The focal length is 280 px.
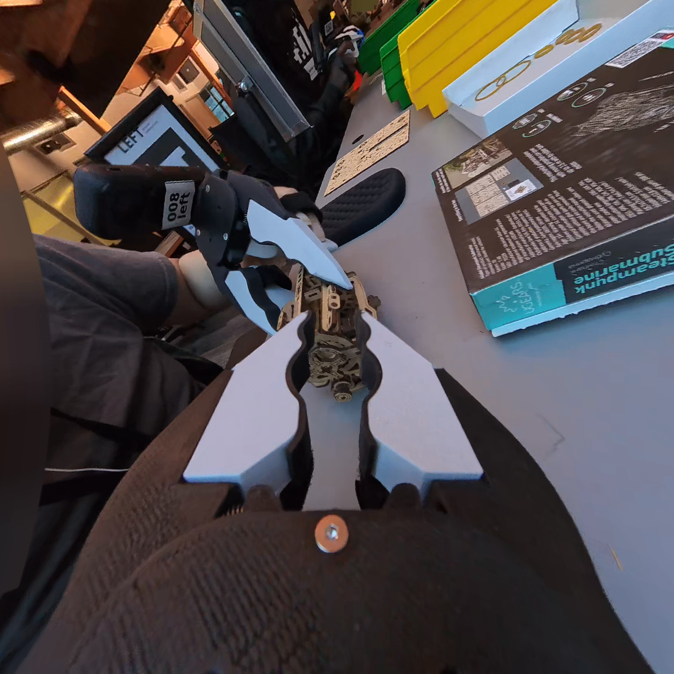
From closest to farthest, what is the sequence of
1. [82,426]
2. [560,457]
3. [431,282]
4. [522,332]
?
[560,457] < [522,332] < [431,282] < [82,426]

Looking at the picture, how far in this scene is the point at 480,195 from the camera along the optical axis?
0.209 meters

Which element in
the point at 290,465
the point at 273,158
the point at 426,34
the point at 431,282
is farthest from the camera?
the point at 273,158

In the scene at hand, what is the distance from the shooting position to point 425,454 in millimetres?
68

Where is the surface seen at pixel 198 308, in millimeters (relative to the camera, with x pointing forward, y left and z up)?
(468, 229, 48)

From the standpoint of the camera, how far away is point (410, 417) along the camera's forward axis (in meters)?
0.077

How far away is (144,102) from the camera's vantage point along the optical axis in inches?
26.52

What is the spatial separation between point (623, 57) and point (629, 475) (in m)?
0.288

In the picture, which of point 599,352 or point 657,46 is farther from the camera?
point 657,46

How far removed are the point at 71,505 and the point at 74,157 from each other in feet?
23.424

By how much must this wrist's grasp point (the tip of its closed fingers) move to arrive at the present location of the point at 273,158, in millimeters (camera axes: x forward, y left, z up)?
(881, 229, 639)

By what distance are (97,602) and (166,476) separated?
21 millimetres

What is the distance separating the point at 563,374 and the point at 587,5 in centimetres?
49.1

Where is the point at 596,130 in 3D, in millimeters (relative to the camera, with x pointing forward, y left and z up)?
(176, -161, 128)

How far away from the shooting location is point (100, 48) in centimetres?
404.6

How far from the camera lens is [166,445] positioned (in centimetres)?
7.0

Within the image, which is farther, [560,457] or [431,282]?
[431,282]

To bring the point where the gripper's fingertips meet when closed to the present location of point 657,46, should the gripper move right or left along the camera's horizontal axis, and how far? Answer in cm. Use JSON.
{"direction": "right", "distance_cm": 21.6}

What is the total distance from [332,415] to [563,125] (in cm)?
26.6

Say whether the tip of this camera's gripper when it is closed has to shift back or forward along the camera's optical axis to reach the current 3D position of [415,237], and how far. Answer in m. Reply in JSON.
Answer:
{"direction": "forward", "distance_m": 0.146}

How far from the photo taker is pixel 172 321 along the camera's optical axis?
454 millimetres

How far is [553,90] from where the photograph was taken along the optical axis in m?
0.275

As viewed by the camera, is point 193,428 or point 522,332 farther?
point 522,332

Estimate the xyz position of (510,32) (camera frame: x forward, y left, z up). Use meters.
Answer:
(0.379, -0.233, 0.408)

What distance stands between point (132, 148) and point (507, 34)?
2.563ft

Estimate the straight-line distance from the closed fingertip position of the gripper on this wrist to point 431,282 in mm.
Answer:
128

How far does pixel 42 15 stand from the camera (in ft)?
11.879
